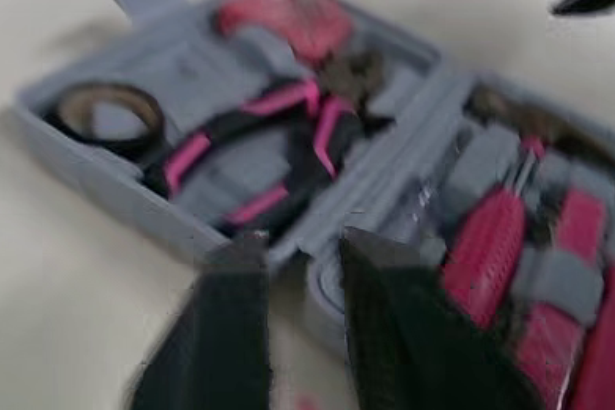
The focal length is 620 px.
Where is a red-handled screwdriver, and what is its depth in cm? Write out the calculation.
Pixel: (483, 259)
Opposite edges: (469, 215), (523, 240)
Size in pixels = √((523 - 469)² + (240 - 215)²) = 60 px
Real size ≈ 2.2 cm
Depth = focal length · real size / size in pixels = 620 · 2.2 / 60 = 22.7 cm
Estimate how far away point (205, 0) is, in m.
0.316
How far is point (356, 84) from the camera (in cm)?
28.8
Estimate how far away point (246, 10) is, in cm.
31.2
